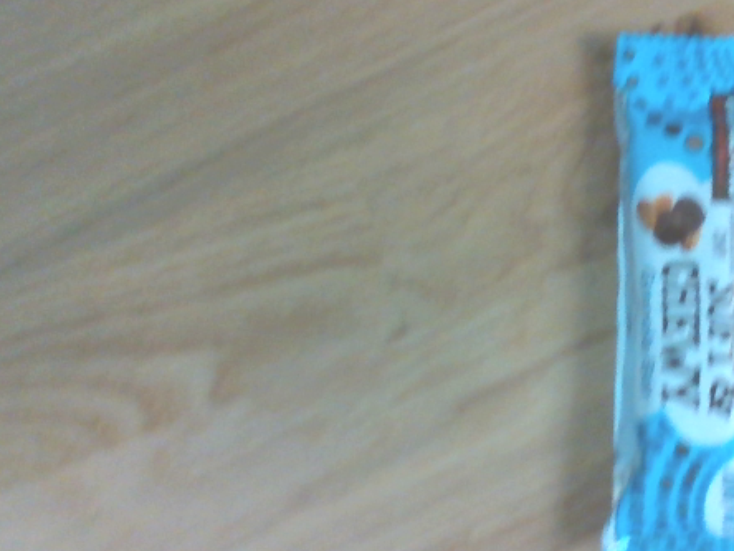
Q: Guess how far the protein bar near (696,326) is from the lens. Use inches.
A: 9.6 in
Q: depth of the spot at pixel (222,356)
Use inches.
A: 10.9 in
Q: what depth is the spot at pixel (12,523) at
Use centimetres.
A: 27.6 cm
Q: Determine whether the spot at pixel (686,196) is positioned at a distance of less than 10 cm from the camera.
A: no
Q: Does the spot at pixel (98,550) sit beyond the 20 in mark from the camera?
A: no
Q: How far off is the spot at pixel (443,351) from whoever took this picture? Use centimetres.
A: 26.8 cm
